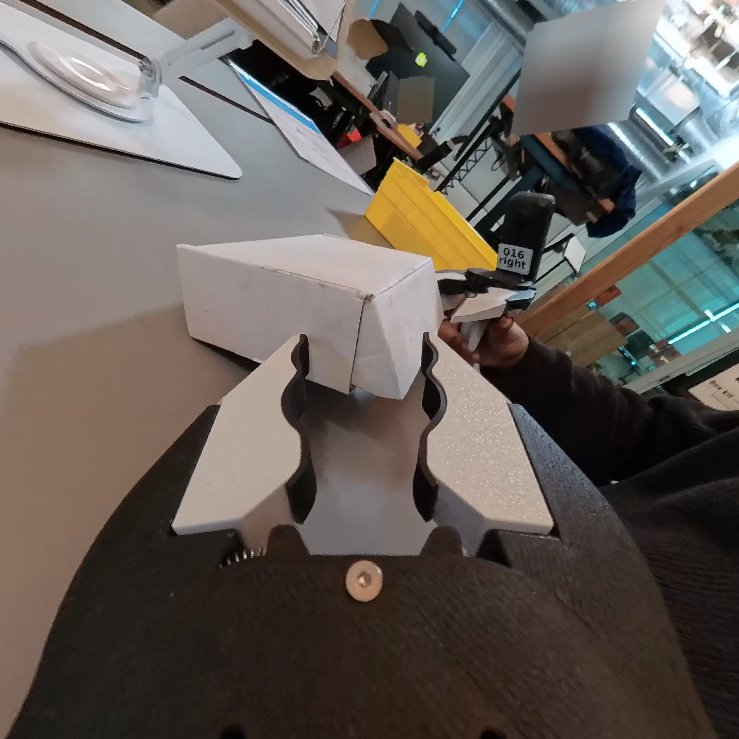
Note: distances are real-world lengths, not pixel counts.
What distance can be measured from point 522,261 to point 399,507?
11.58 inches

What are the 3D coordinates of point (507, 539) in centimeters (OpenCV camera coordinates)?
(2.7, 3.3, 6.0)

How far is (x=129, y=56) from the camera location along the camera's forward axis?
351 millimetres

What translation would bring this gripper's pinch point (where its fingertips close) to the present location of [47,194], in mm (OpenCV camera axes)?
(-186, -86, 26)

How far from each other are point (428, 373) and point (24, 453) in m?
0.15

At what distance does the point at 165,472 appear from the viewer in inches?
2.83

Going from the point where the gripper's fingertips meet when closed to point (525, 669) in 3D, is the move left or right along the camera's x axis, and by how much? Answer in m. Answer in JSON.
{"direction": "right", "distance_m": 0.021}

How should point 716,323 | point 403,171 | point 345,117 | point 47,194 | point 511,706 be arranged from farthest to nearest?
point 716,323, point 345,117, point 403,171, point 47,194, point 511,706

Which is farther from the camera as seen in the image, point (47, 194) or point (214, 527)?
point (47, 194)

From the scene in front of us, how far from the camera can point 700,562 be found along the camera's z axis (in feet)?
0.78

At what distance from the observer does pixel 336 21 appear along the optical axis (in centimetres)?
28.8

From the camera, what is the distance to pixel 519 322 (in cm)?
292.6

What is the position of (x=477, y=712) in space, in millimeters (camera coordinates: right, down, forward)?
(13, 42, 38)

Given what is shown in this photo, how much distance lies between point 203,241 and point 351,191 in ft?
1.53

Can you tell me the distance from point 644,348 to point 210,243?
654.6 cm

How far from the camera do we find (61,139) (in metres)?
0.21

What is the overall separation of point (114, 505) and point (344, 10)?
17.04 inches

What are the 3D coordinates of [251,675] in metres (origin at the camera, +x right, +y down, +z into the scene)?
(-0.016, 0.040, 0.041)

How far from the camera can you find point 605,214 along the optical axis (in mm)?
1460

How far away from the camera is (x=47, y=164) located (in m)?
0.19

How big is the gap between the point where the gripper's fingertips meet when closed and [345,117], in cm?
354.5

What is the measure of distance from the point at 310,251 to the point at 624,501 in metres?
0.41

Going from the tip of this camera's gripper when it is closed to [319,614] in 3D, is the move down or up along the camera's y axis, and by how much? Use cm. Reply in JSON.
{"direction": "down", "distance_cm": 5.1}

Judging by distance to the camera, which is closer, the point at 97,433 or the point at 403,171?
the point at 97,433

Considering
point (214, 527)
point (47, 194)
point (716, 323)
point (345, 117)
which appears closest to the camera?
point (214, 527)

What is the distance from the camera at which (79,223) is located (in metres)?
0.18

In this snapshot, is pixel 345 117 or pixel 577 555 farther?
pixel 345 117
